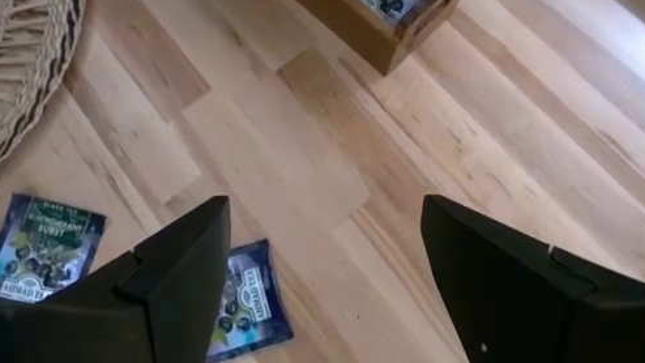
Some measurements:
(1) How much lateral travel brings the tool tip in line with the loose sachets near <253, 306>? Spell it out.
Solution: left by four centimetres
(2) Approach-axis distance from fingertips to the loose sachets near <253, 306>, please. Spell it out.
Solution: twelve centimetres
